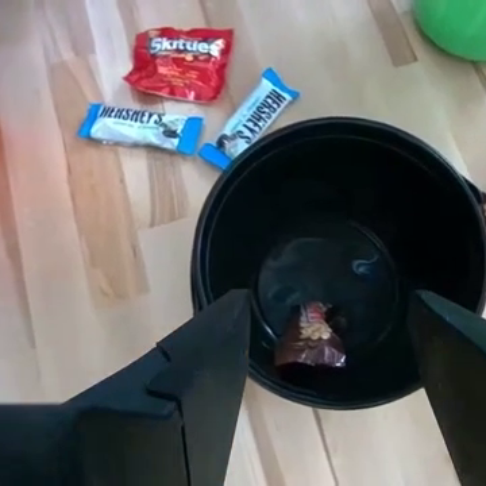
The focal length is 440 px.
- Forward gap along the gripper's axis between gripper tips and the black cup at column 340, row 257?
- approx. 210 millimetres
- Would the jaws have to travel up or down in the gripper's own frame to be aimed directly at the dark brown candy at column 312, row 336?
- down
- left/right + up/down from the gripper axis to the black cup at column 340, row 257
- right: 19 millimetres / down: 73 millimetres
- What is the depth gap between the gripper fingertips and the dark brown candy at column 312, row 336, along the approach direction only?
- approx. 119 millimetres
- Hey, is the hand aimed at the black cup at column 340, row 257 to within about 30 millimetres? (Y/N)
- N
